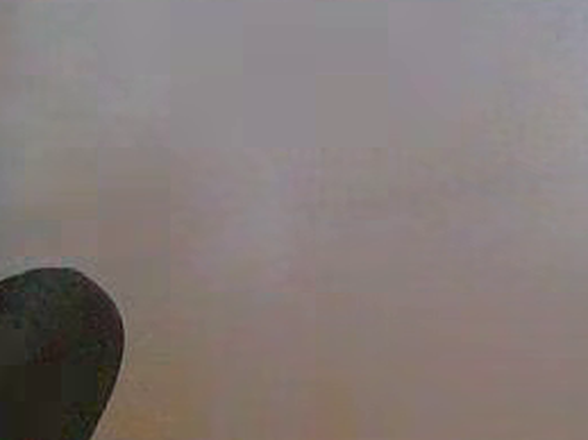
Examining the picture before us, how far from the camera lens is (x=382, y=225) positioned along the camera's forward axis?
365 millimetres

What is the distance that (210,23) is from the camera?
310 mm

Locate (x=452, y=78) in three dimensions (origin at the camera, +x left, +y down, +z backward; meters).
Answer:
(-0.055, -0.048, -0.323)

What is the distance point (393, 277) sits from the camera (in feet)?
1.252

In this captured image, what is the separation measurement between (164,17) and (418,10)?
3.25 inches

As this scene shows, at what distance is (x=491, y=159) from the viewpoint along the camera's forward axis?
34.5cm

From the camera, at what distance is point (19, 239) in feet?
1.195

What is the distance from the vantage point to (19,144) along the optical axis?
1.108 feet

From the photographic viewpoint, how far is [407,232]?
1.202 ft

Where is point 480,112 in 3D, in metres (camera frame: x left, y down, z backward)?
(-0.066, -0.038, -0.332)

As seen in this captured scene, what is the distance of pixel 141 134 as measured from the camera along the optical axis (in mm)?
337

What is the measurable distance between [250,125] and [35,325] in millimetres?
253

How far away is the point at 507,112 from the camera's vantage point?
333mm

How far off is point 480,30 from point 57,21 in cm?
13.8

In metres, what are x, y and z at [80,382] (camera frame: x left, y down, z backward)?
(0.021, 0.016, -0.091)

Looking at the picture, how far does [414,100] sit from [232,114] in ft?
0.209
